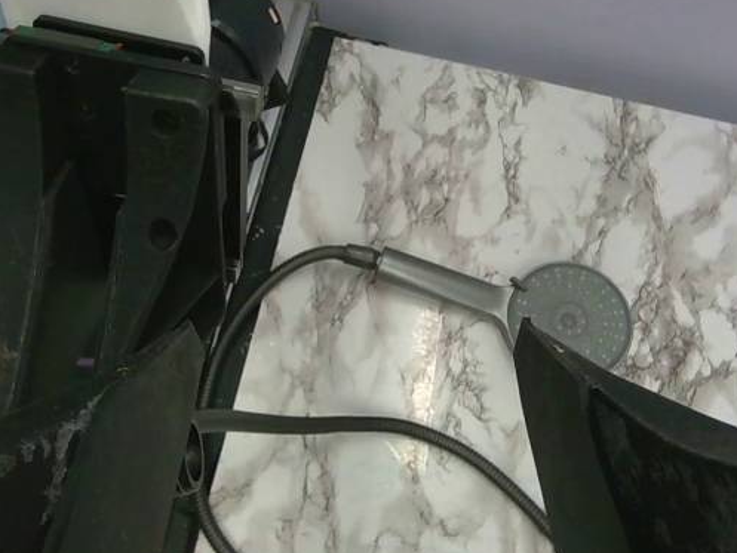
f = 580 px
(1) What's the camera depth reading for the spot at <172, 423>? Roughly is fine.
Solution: 13 cm
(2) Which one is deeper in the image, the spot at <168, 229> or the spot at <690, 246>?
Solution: the spot at <690, 246>
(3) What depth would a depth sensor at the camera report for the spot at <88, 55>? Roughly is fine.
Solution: 16 cm
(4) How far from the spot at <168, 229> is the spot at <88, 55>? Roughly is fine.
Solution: 5 cm
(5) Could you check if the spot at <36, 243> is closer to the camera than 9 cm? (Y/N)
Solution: N
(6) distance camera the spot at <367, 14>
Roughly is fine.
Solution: 67 cm
